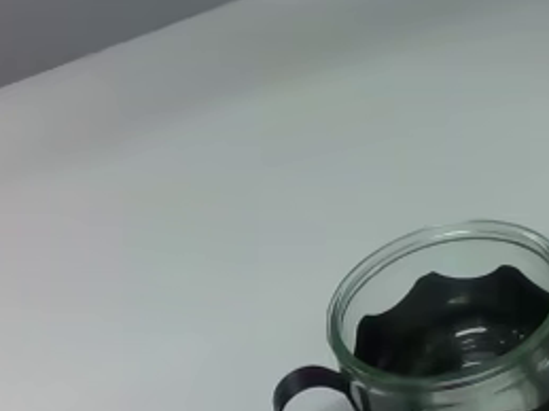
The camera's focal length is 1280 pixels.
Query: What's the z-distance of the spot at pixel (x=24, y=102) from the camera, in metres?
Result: roughly 0.69 metres
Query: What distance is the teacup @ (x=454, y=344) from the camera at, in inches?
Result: roughly 16 inches
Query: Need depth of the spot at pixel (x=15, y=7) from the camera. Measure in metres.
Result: roughly 0.82 metres
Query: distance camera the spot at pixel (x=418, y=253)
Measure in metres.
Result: roughly 0.41 metres
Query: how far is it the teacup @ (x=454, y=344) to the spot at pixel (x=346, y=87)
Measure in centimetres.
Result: roughly 21 centimetres
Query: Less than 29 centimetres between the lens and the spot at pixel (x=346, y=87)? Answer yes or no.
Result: no
